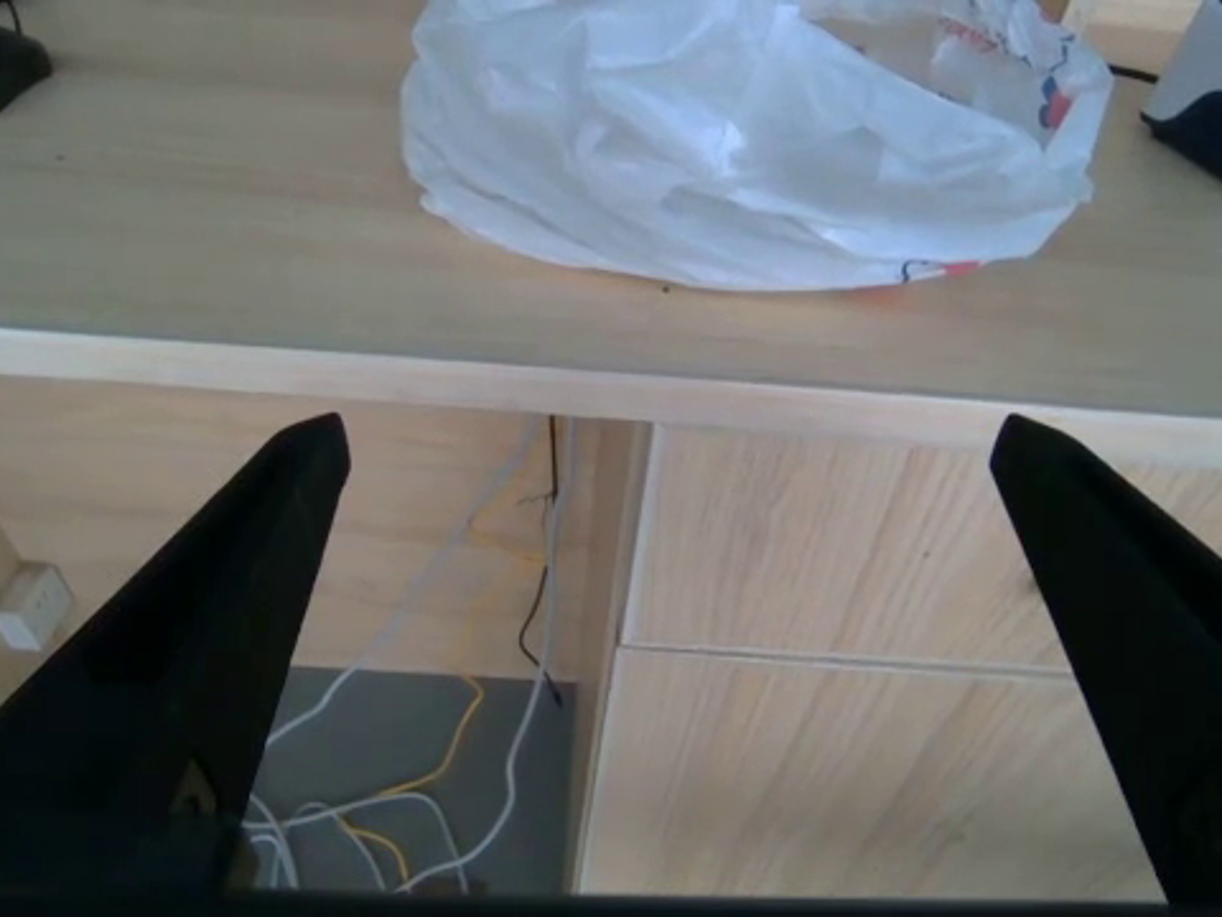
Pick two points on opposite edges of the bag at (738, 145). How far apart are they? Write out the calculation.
Actual span ~ 26.2 cm
Edge pixels: (406, 145), (1093, 145)
Span in the image = 1093 - 406 = 687 px
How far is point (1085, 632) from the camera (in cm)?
10.6
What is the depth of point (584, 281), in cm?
31.0
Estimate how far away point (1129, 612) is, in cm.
9.6
